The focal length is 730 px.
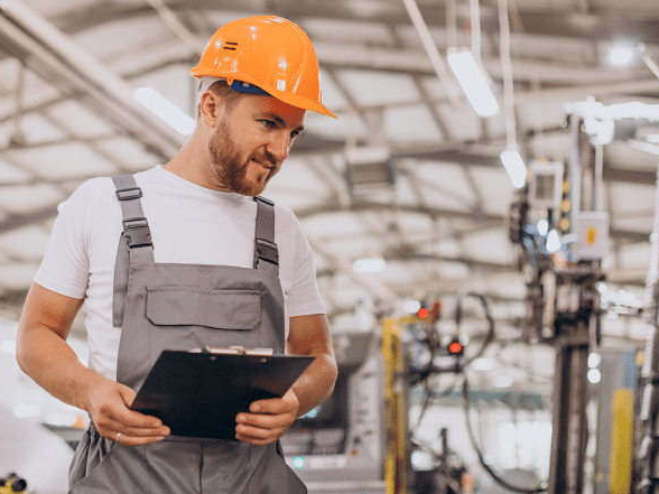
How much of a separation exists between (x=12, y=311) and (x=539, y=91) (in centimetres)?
1287

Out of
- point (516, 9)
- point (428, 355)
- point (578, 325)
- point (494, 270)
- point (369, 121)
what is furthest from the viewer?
point (494, 270)

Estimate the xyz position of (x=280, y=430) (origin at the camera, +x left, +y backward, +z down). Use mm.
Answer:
(88, -1319, 332)

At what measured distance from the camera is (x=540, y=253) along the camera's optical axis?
14.8ft

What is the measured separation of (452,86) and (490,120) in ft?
4.87

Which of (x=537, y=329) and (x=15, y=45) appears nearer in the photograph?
(x=537, y=329)

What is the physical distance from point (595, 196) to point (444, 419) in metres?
20.1

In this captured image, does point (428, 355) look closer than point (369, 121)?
Yes

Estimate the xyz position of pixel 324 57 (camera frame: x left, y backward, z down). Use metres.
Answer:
(0.06, -8.90, -2.31)

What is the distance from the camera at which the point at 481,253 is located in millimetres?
15179

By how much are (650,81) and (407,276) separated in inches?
375

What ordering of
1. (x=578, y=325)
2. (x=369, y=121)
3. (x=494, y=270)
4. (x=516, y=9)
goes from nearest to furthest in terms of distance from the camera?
1. (x=578, y=325)
2. (x=516, y=9)
3. (x=369, y=121)
4. (x=494, y=270)

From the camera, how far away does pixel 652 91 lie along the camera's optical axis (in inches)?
324

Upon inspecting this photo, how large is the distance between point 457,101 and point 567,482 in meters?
5.55

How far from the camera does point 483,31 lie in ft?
25.8

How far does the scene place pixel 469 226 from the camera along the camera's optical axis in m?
13.8

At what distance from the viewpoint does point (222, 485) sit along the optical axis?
1317mm

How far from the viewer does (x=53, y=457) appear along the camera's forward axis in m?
3.24

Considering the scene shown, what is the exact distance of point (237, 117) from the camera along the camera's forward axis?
58.0 inches

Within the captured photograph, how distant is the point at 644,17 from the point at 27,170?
8743 mm

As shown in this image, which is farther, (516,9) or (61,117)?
(61,117)

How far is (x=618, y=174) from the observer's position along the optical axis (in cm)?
1057

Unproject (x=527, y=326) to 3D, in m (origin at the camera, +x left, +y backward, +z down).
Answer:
(-1.24, -4.61, 0.50)
